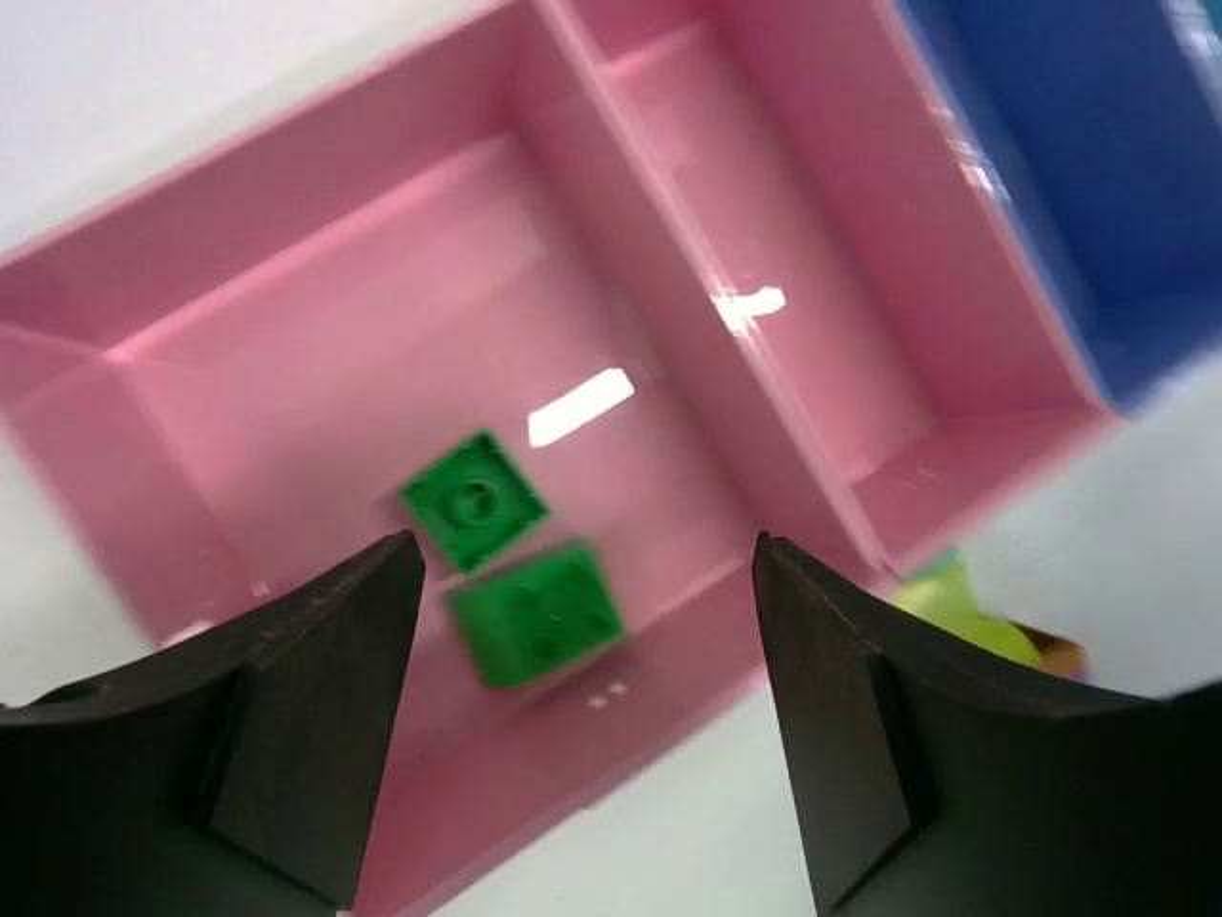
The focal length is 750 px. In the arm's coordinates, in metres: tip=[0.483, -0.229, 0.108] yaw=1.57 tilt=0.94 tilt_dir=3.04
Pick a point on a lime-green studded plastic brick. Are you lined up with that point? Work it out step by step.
Lime-green studded plastic brick: at (531, 619)
Going straight down, the gripper lands at: (557, 535)
Error right in the image: about -0.009 m
Error up in the image: about -0.024 m
Image right, in the arm's axes = (cos(yaw), sin(yaw)) = (cos(1.57), sin(1.57)) = (0.001, 1.000)
Image up, in the arm's axes = (-sin(yaw), cos(yaw)) = (-1.000, 0.001)
Move = error right * image right + error up * image up = -0.009 * (0.001, 1.000) + (-0.024) * (-1.000, 0.001) = (0.024, -0.009) m
New position = tip + move = (0.483, -0.229) + (0.024, -0.009) = (0.507, -0.238) m
Length of the move = sqrt(0.024^2 + (-0.009)^2) = 0.026 m
Lined up (within 0.02 m)? 0.026 >= 0.02, so no
